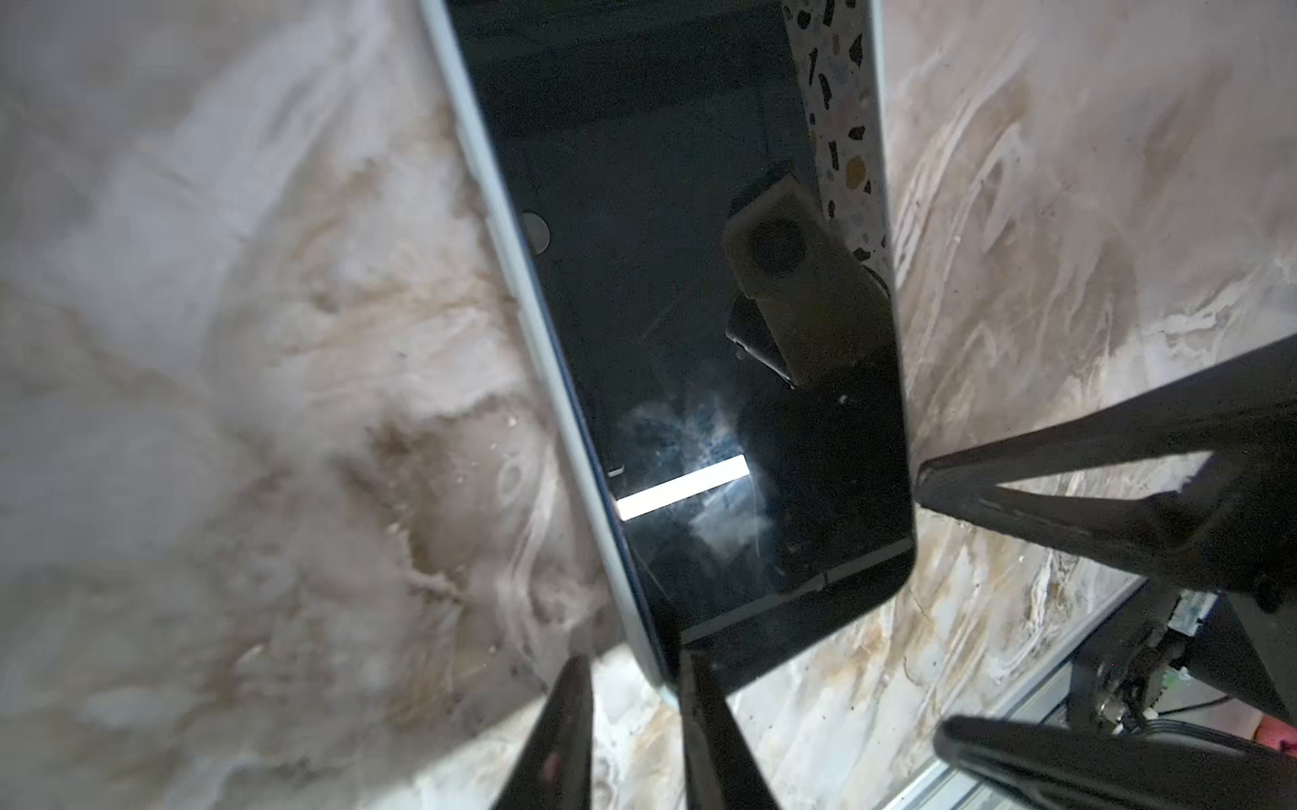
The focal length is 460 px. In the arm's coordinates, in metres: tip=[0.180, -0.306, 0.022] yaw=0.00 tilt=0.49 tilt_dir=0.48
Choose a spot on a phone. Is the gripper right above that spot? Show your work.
Phone: at (704, 310)
Going straight down, the gripper lands at: (621, 665)
Error right in the image: about 0.016 m
Error up in the image: about 0.071 m
Image right, in the arm's axes = (cos(yaw), sin(yaw)) = (cos(0.00), sin(0.00)) = (1.000, 0.000)
Image up, in the arm's axes = (-sin(yaw), cos(yaw)) = (0.000, 1.000)
Move = error right * image right + error up * image up = 0.016 * (1.000, 0.000) + 0.071 * (0.000, 1.000) = (0.016, 0.071) m
New position = tip + move = (0.180, -0.306) + (0.016, 0.071) = (0.196, -0.235) m
Distance to move = sqrt(0.016^2 + 0.071^2) = 0.073 m
Lined up (within 0.02 m)? 0.073 >= 0.02, so no
